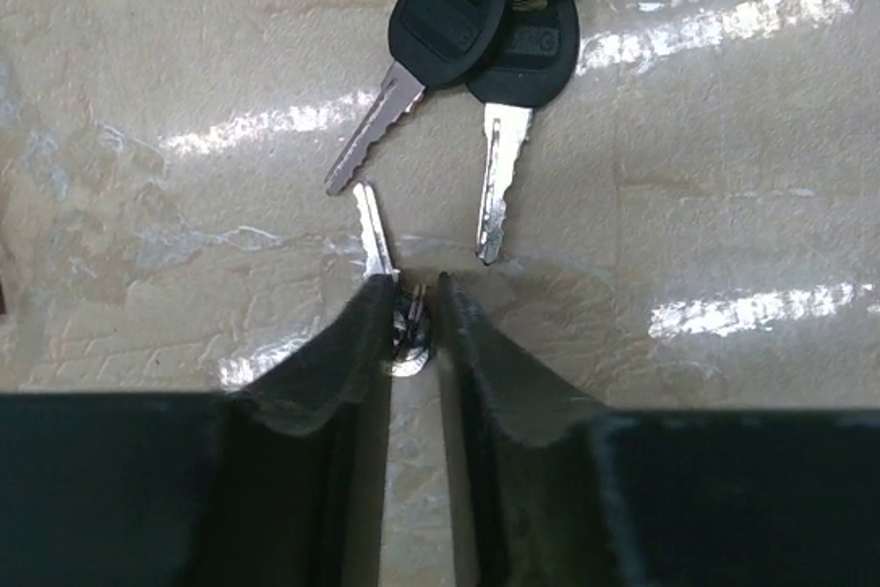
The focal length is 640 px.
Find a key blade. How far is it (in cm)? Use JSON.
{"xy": [399, 91], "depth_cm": 14.9}
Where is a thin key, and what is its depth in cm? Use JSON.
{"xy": [529, 73], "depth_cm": 13.8}
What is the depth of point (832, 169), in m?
0.131
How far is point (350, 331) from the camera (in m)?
0.108
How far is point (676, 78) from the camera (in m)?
0.137
